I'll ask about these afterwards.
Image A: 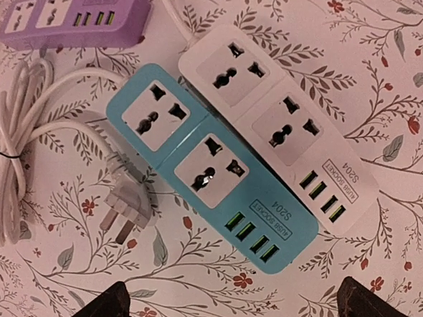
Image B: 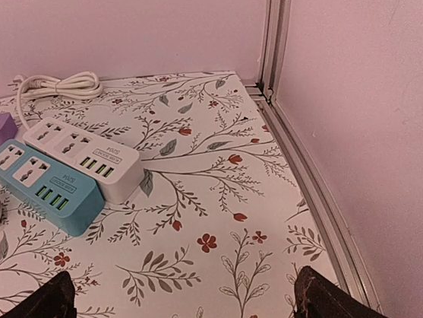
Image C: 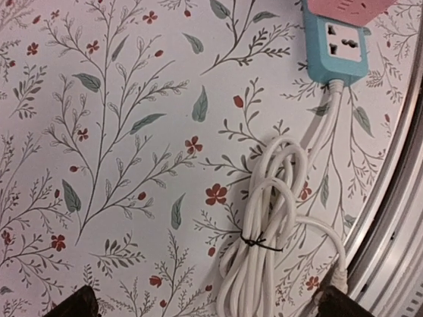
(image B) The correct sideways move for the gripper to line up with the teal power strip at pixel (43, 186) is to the left.
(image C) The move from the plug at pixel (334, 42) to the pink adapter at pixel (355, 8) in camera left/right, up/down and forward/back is 1.0 cm right, 2.1 cm up and 2.8 cm back.
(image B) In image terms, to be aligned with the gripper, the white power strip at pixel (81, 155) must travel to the right.
